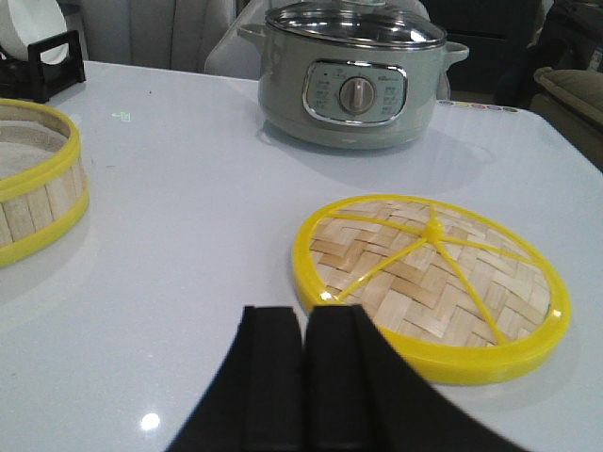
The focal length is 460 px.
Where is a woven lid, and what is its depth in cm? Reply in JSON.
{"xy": [430, 283], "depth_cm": 33.9}
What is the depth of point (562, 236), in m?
0.48
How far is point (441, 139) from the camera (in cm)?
67.8
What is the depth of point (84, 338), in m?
0.31
